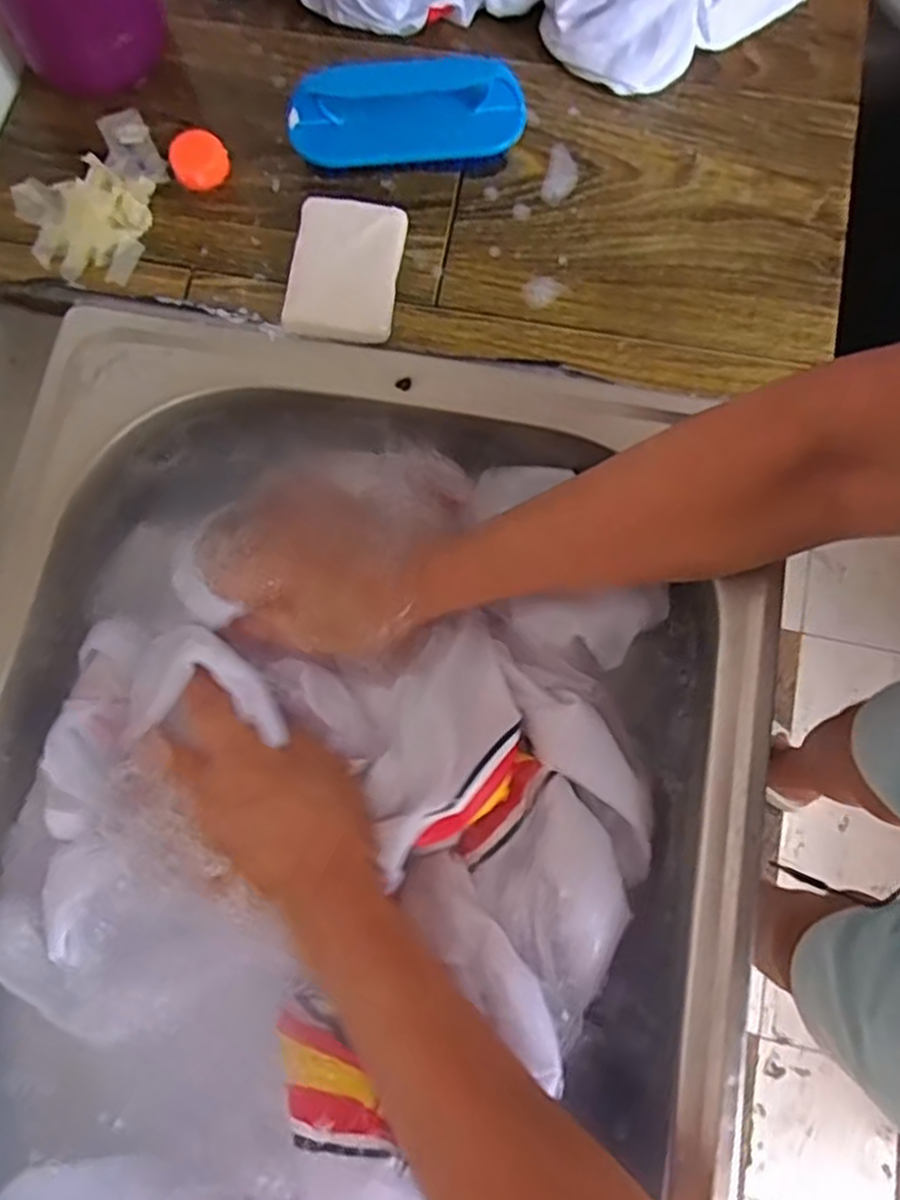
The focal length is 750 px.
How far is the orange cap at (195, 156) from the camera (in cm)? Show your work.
Edges: (198, 127), (198, 193)
Physical size ≈ 3.8 cm
Apparent size = 193 - 127 = 66 px
Depth = focal length × physical size / apparent size = 750 × 3.8 / 66 = 43.2 cm
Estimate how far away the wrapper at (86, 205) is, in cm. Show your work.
Edges: (37, 261), (165, 161)
Physical size ≈ 9.3 cm
Apparent size = √((165 - 37)² + (261 - 161)²) = 162 px
Depth = focal length × physical size / apparent size = 750 × 9.3 / 162 = 43.1 cm
